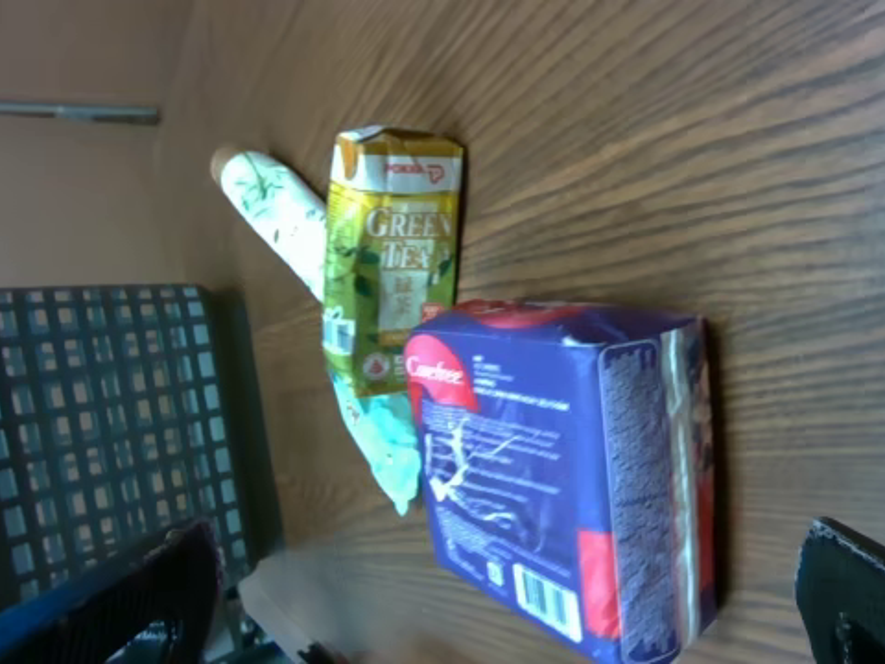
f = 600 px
the purple pack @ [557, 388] side relative to gripper (left/right) = right
jaw tips to the purple pack forward along the gripper's pointing direction (cm) = 9
